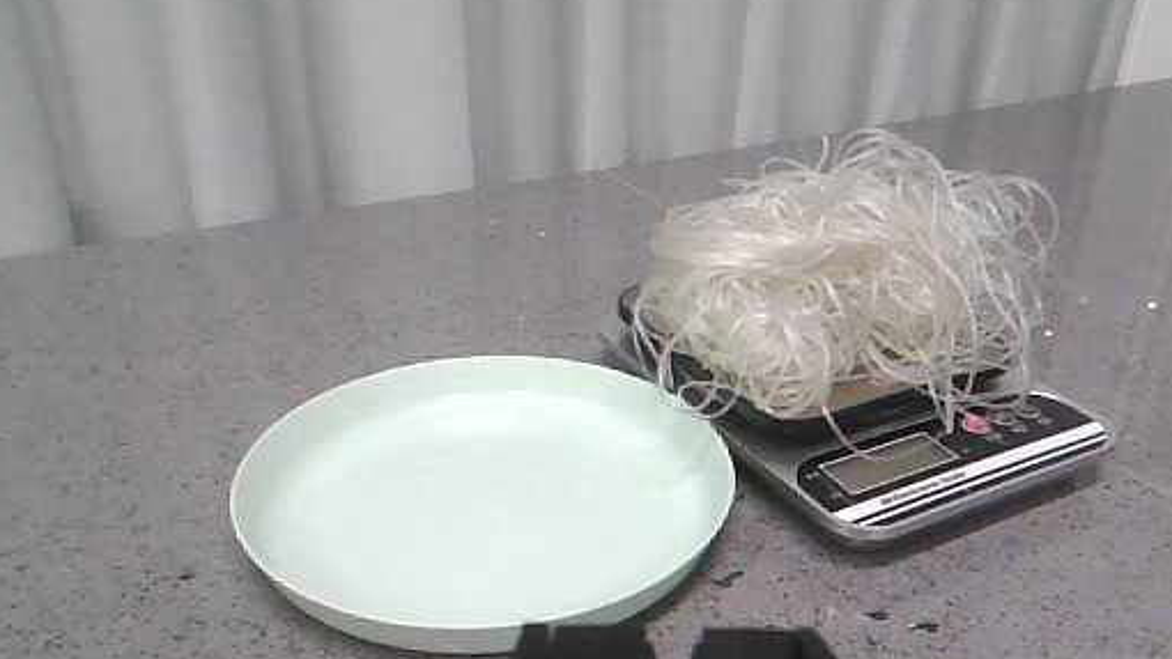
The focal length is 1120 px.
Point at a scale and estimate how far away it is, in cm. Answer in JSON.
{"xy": [906, 476], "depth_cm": 42.7}
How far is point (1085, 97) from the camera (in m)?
1.024
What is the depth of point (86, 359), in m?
0.535
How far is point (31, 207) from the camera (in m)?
0.638
